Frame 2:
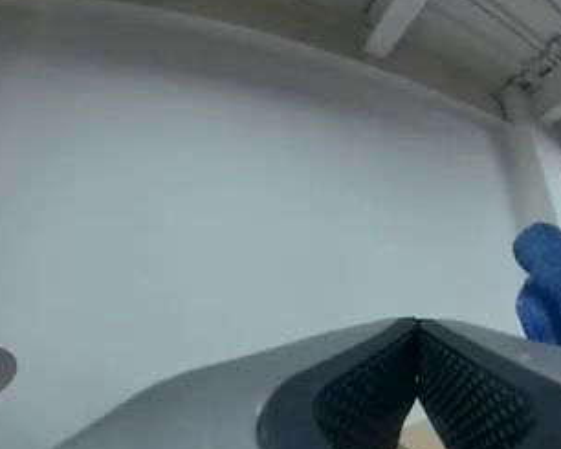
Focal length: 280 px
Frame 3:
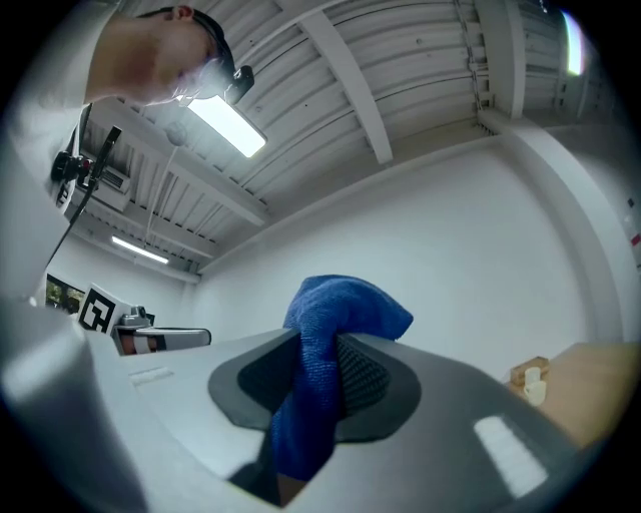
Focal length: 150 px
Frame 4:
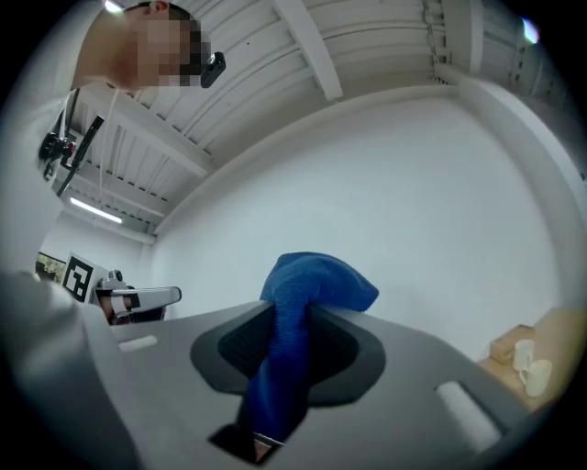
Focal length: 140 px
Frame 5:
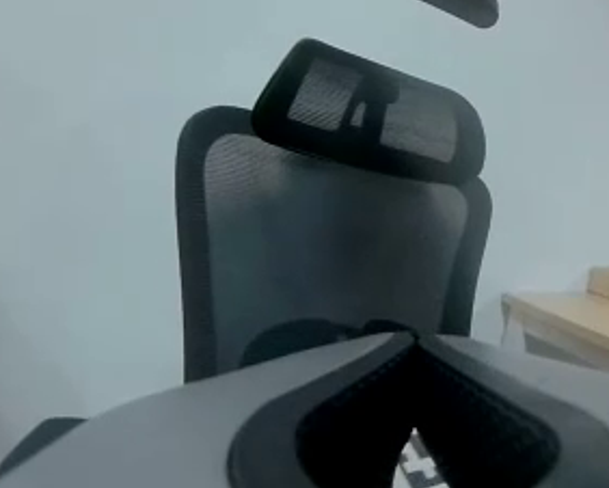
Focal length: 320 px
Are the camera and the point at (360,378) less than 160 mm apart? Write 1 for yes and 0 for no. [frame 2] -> 1
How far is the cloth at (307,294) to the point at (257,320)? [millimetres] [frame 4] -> I get 42 mm.
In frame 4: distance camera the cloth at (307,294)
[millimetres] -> I'd say 101 mm.
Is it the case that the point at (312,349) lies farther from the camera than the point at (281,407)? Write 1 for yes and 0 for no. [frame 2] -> 1
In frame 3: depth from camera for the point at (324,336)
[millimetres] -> It's roughly 95 mm from the lens.
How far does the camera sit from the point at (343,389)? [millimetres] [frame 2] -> About 74 mm from the camera.
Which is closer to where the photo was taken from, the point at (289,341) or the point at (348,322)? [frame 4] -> Looks like the point at (348,322).
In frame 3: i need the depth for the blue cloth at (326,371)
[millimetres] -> Approximately 86 mm.
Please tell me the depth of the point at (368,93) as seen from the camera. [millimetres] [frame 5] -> It's about 411 mm away.
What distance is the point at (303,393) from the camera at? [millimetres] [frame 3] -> Roughly 82 mm from the viewpoint.
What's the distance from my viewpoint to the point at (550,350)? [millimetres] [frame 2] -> Somewhere near 54 mm.
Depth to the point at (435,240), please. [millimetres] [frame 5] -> 512 mm, roughly.
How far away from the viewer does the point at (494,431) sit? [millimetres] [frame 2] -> Estimated at 54 mm.
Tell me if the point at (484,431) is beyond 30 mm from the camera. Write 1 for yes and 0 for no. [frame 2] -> 1
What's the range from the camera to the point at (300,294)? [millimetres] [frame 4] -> The depth is 100 mm.
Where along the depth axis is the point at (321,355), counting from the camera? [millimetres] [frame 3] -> Close to 90 mm.
